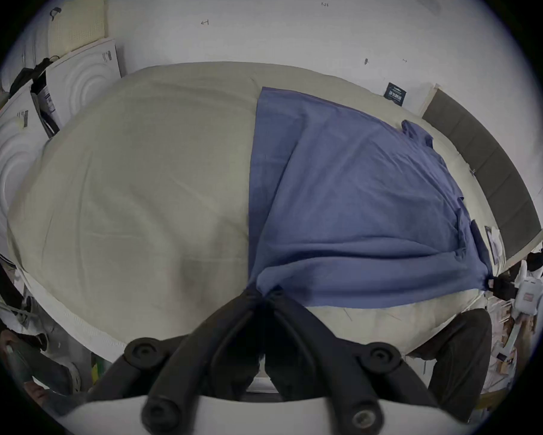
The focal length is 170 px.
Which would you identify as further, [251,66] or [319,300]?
[251,66]

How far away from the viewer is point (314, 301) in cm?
15.6

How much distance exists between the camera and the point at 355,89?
2.048 ft

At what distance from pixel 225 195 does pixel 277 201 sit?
5.6 cm

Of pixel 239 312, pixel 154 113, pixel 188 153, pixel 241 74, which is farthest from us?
pixel 241 74

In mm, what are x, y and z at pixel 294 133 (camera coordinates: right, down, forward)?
(37, -130, 244)

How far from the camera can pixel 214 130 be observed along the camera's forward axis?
9.07 inches

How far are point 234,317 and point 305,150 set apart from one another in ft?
0.723

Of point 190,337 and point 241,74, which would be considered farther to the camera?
point 241,74

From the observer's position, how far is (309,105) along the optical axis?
0.968 ft

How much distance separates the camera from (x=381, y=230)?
0.201 metres

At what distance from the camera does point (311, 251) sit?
0.171 meters

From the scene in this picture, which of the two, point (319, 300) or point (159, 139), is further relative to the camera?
point (159, 139)

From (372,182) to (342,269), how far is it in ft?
0.491

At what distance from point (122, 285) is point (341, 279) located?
0.734 ft

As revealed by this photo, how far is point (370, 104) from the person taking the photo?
494 millimetres

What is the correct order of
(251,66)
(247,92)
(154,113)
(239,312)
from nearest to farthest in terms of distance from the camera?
(239,312) → (154,113) → (247,92) → (251,66)

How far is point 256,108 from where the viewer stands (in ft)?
0.925

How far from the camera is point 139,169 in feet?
0.577

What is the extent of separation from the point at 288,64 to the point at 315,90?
557 mm

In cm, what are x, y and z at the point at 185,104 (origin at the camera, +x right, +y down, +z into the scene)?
(-17.9, -23.6, 27.3)

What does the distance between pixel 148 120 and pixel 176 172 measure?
0.629 feet

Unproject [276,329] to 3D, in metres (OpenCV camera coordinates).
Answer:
(0.003, 0.059, 0.078)
